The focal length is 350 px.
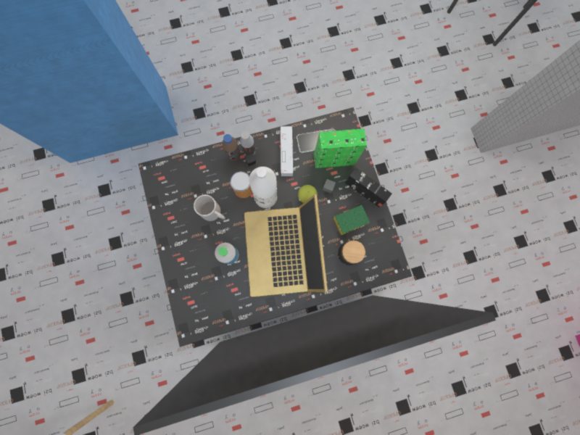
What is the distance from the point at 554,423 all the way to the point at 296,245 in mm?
1877

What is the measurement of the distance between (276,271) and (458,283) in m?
1.309

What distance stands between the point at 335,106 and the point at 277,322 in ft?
4.540

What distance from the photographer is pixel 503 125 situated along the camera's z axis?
1.960 m

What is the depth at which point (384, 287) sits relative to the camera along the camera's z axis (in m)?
2.051

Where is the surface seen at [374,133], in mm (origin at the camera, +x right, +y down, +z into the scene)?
(536, -536, 2224)

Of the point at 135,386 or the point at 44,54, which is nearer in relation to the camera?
the point at 44,54

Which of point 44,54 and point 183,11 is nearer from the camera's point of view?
point 44,54

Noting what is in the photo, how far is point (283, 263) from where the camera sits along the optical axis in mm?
1302

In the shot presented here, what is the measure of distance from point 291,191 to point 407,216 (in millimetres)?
1045

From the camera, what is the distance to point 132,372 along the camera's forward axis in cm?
193.4

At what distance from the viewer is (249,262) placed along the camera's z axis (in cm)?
130.1

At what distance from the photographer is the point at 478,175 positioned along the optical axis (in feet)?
7.185

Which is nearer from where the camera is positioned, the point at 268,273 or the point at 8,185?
the point at 268,273

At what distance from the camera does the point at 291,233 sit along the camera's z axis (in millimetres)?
1324

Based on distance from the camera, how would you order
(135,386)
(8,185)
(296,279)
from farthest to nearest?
(8,185) > (135,386) > (296,279)

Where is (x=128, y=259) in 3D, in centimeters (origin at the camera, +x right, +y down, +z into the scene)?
(-94.0, 24.7, 204.4)

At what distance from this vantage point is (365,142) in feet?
3.911

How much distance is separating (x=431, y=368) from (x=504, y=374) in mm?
413

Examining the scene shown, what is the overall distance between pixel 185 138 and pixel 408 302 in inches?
63.18

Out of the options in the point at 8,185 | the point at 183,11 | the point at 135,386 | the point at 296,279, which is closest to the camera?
the point at 296,279

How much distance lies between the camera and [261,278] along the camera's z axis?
1.292 m

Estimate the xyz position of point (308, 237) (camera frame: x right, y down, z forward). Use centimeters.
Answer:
(6.6, 7.1, 124.3)
